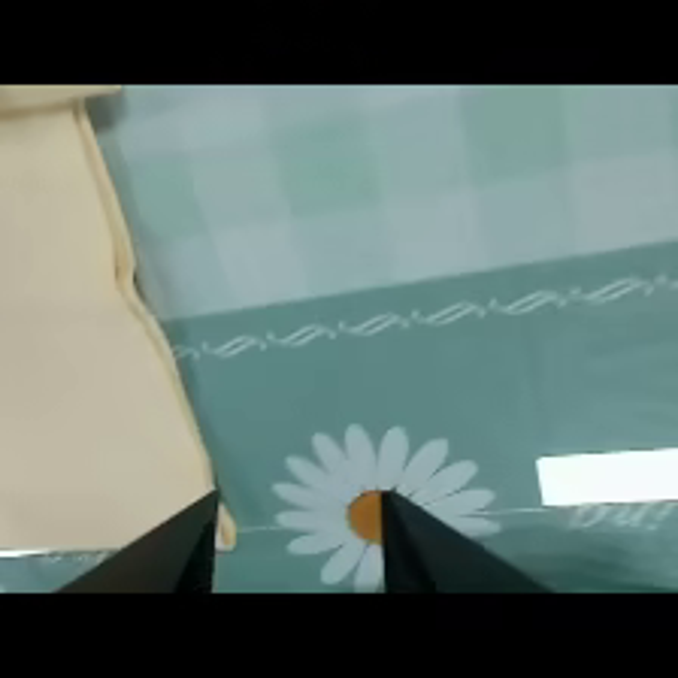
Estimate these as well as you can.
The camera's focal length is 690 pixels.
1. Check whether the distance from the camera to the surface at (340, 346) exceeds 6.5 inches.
Yes
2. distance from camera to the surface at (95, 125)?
Roughly 12.4 inches
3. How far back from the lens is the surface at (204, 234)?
Roughly 13.0 inches
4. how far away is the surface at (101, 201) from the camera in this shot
Roughly 13.0 inches
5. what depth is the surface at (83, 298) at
Roughly 13.9 inches
